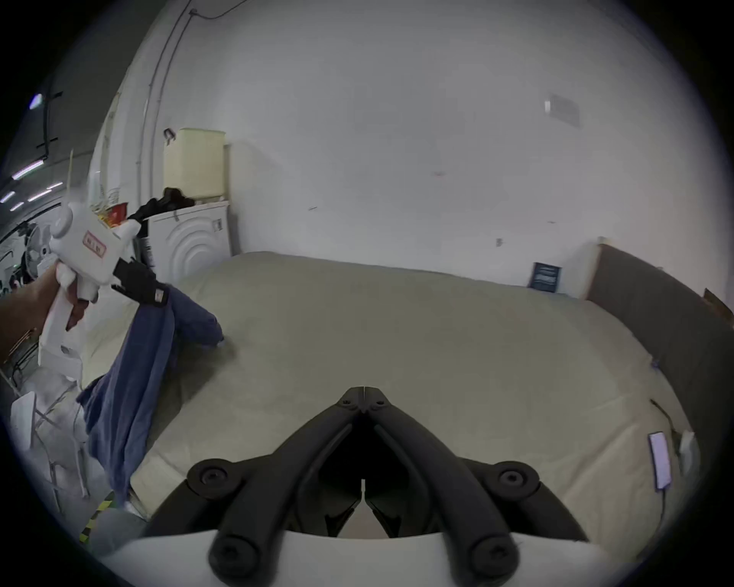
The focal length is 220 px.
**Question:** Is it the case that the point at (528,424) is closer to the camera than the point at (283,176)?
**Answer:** Yes.

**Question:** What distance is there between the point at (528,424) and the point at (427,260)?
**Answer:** distance from the point at (528,424) to the point at (427,260) is roughly 87.1 cm

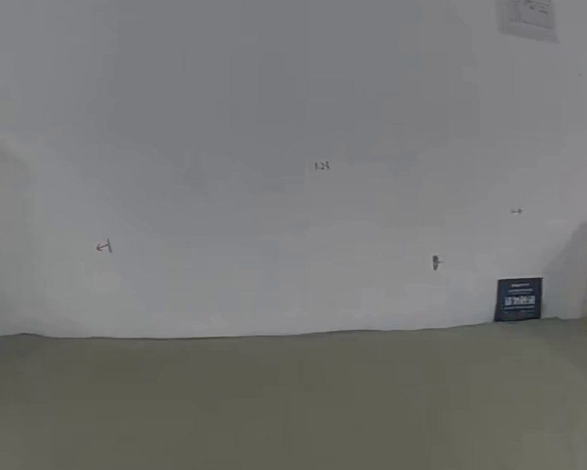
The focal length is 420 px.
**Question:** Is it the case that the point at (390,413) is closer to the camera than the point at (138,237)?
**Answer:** Yes.

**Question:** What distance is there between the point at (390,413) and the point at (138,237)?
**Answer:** distance from the point at (390,413) to the point at (138,237) is roughly 83.9 cm

